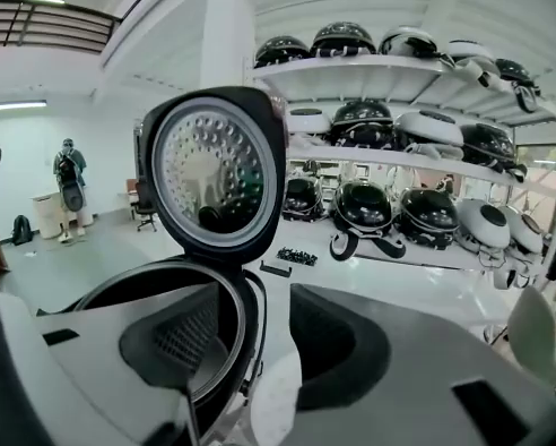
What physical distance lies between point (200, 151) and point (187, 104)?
0.073m

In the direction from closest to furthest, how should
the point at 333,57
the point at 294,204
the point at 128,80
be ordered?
the point at 333,57 < the point at 294,204 < the point at 128,80

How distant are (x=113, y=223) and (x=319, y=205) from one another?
418.4cm

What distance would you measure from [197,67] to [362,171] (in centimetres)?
530.8

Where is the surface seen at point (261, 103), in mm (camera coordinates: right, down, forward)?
(-15, -131, 161)

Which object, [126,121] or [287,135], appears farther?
[126,121]

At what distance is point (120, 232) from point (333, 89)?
12.402 ft

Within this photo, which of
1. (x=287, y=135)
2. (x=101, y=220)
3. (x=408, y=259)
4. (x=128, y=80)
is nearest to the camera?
(x=287, y=135)

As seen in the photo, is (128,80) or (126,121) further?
(126,121)

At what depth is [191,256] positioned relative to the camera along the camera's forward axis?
1.009 feet

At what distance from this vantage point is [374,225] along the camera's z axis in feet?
2.690

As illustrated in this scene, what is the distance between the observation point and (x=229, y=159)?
0.217m

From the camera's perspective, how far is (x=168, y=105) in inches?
7.41

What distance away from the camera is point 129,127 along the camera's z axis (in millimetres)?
2691

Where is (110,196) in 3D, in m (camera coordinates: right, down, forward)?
(-3.789, -0.504, 2.764)

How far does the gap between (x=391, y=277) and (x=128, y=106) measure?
17.656 feet

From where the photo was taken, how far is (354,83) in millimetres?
777

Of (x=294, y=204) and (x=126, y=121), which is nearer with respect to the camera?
(x=294, y=204)

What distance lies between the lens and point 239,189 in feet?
0.779

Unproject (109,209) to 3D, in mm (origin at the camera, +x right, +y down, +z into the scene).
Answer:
(-3857, -189, 2817)

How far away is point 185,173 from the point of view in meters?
0.248

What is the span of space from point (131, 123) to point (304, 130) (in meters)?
4.443

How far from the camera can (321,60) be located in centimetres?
57.7
